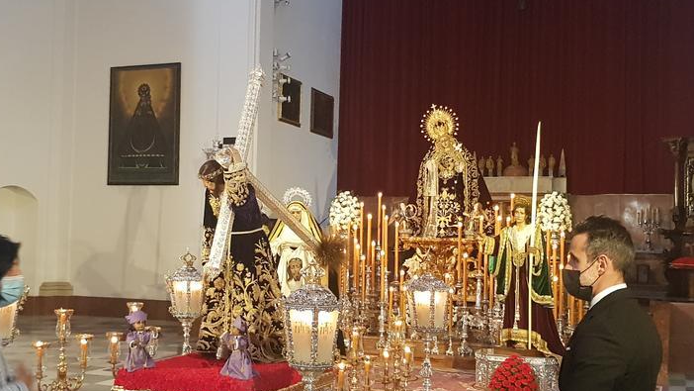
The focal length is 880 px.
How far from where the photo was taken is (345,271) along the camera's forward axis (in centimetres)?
919

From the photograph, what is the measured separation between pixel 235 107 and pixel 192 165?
4.21 ft

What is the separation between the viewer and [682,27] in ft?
51.1

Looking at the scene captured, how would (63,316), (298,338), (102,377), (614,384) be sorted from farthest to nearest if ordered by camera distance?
(102,377) → (63,316) → (298,338) → (614,384)

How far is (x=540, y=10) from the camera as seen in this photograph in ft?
55.0

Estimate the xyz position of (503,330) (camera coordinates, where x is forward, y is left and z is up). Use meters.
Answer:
(10.70, -1.88, -1.63)

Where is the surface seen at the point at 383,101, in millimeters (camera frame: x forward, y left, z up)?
(17812, -711, 1880)

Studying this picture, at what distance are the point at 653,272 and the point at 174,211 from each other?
25.9ft

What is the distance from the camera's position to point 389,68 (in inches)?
702

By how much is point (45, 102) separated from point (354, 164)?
6139mm

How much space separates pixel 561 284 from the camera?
401 inches

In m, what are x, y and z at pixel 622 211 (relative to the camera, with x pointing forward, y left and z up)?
(15.53, -4.74, -0.28)

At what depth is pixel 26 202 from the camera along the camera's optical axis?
15.3m

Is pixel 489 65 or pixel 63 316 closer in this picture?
pixel 63 316

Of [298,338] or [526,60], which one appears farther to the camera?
[526,60]

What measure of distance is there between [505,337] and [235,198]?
499 cm

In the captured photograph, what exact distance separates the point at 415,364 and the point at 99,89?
8.20m

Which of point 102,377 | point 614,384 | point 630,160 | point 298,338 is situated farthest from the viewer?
point 630,160

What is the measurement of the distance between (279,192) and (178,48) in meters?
3.01

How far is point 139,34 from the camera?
15.3 m

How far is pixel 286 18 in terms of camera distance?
15.9 meters

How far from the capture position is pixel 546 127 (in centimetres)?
1647
